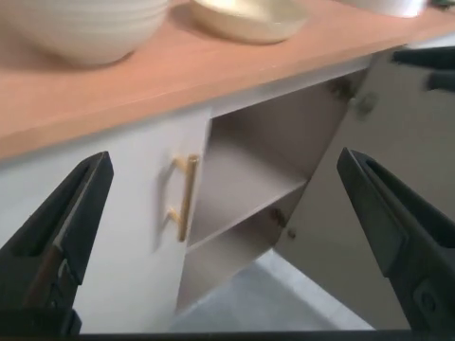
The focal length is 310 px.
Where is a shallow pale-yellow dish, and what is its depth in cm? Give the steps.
Pixel: (251, 19)
Opposite edges: (198, 21), (305, 21)
Span in the image = 305 - 198 = 107 px
Physical span: about 11.5 cm
Depth = focal length * physical span / span in the image = 310 * 11.5 / 107 = 33.3 cm
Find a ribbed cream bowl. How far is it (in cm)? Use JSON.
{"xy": [87, 26], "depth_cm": 19.4}
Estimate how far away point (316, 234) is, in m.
0.78
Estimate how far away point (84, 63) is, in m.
0.21
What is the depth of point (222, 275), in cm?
84.5
